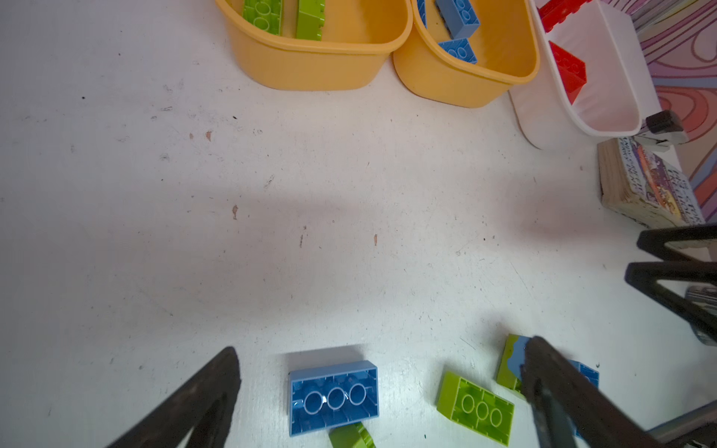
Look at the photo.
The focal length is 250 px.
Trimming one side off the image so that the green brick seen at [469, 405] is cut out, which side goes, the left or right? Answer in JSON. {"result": "right"}
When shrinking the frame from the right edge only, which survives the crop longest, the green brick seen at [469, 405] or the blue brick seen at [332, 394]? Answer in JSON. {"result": "the blue brick"}
